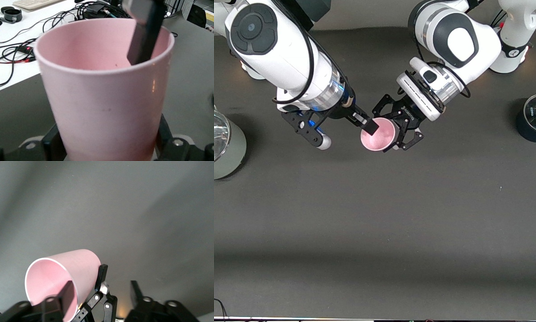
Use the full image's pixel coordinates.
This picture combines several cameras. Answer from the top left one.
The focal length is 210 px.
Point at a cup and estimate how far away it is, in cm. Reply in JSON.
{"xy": [105, 104], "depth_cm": 8.6}
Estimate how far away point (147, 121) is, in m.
0.102
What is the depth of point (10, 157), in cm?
11.0
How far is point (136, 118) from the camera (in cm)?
9.6
